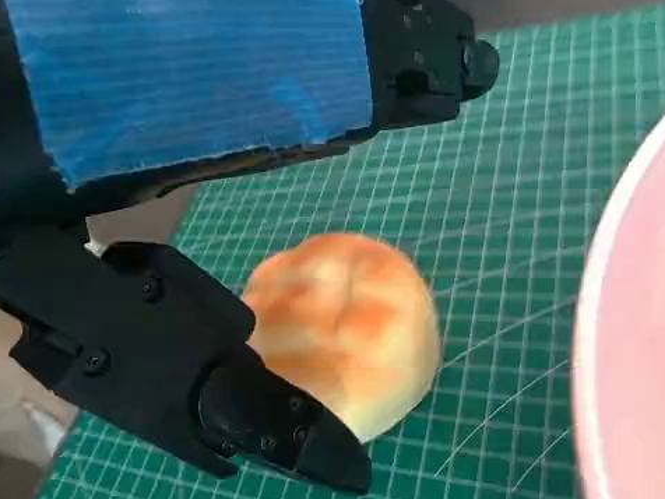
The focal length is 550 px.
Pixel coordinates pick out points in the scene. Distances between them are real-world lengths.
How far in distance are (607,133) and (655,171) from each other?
141 millimetres

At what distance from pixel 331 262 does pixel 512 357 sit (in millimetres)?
71

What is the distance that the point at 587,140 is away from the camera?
22.7 cm

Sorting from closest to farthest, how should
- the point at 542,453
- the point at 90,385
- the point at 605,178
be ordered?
1. the point at 90,385
2. the point at 542,453
3. the point at 605,178

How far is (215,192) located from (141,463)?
0.149m

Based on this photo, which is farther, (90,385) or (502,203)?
(502,203)

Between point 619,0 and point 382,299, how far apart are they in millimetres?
1225

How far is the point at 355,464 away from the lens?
111 mm

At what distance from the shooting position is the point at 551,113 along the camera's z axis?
24.5 cm

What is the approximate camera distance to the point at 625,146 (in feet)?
0.715

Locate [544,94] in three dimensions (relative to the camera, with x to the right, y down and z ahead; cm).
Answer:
(10.1, -7.4, 25.3)

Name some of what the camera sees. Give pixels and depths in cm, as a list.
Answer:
- small round bun [347, 330]: 17.2 cm

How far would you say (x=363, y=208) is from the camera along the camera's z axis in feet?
0.853

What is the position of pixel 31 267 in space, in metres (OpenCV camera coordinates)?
(-0.039, 0.002, 0.073)

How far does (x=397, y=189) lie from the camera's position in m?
0.258

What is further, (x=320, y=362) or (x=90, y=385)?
(x=320, y=362)

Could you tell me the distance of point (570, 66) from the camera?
255 mm

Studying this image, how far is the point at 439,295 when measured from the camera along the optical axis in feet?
0.707
